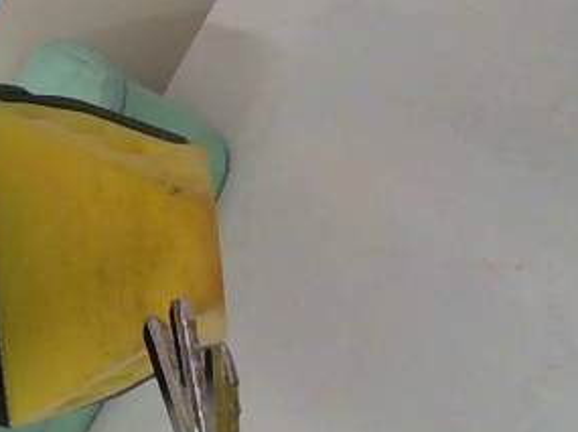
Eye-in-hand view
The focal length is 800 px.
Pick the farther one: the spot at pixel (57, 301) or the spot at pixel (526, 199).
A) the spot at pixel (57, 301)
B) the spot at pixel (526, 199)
B) the spot at pixel (526, 199)
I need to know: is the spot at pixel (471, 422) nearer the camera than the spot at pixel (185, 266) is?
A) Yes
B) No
B) No
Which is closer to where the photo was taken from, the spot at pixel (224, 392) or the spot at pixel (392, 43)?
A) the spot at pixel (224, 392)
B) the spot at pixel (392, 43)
A) the spot at pixel (224, 392)
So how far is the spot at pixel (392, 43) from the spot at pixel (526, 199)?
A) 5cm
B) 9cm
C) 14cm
C) 14cm
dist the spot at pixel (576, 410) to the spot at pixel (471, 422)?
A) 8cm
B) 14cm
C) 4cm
C) 4cm
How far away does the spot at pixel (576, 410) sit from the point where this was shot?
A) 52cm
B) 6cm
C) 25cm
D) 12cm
C) 25cm
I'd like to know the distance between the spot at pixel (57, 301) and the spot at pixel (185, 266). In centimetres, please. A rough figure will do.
3cm
